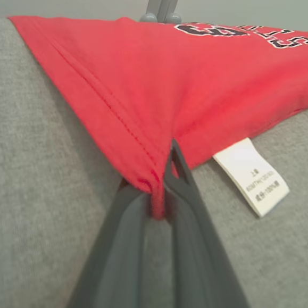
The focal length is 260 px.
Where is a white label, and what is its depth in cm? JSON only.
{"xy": [251, 177], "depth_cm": 11.3}
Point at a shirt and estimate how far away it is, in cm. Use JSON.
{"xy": [214, 72], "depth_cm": 15.4}
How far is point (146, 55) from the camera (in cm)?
14.8
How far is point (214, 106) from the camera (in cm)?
13.3
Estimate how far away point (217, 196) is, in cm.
10.7
